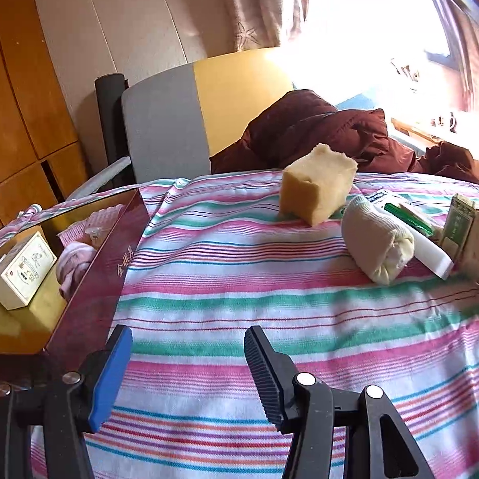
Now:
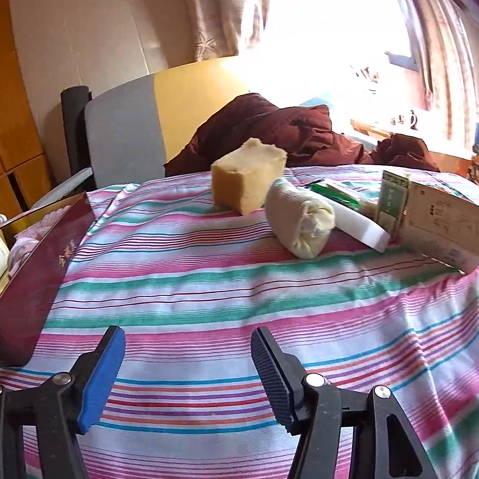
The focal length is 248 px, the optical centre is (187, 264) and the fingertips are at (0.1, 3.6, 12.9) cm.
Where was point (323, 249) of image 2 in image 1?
[398, 276]
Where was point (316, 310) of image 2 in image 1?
[394, 343]
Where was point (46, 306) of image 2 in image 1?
[104, 322]
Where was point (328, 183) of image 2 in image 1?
[400, 203]
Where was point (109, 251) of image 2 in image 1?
[174, 261]
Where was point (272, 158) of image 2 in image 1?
[343, 168]
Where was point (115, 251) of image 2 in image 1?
[181, 261]
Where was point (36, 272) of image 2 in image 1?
[92, 283]
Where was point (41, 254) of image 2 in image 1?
[98, 263]
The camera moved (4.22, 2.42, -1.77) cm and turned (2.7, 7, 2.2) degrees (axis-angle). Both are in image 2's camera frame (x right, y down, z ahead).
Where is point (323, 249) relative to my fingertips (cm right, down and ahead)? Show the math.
In image 1: (398, 276)
Lens distortion: large, but it has little effect on this depth
Corrected for the turn = (398, 276) rotated by (-2.7, -7, -2.2) degrees = (351, 279)
Shift in y = 279 - 249 = 30 px
Pixels from centre = 279 - 264 = 15 px
Depth = (focal length × move down - pixels from centre × move ahead) / shift = (248 × 2.42 - 15 × (-1.77)) / 30 = (600.16 - (-26.55)) / 30 = 626.71 / 30 = 20.9 cm
Right of the camera ≈ 12.9 cm
Down from the camera ≈ -1.4 cm
Offset = (right, down, depth) - fingertips = (12.9, -1.4, 20.9) - (0.1, 3.6, 12.9) = (12.8, -5.0, 8.0) cm
Would the fingertips close on that exact spot? no
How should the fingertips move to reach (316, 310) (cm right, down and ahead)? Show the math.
In image 1: (394, 343)
Lens distortion: too large to triangulate
Estimated depth ≈ 15.5 cm
Right of the camera ≈ 9.1 cm
Down from the camera ≈ 3.2 cm
Offset = (right, down, depth) - fingertips = (9.1, 3.2, 15.5) - (0.1, 3.6, 12.9) = (9.0, -0.4, 2.6) cm
Would the fingertips close on that exact spot? no
